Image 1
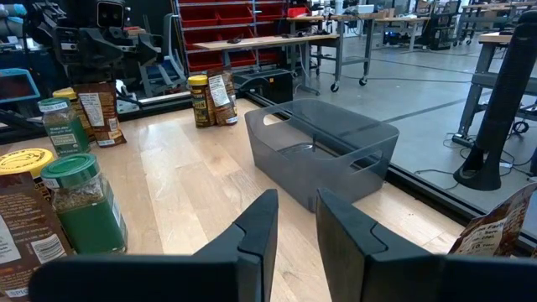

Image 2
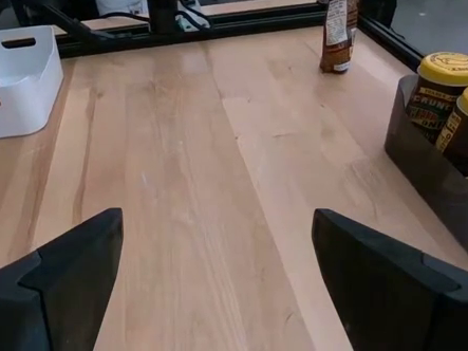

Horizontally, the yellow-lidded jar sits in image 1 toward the left.
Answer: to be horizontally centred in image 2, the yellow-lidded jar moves left.
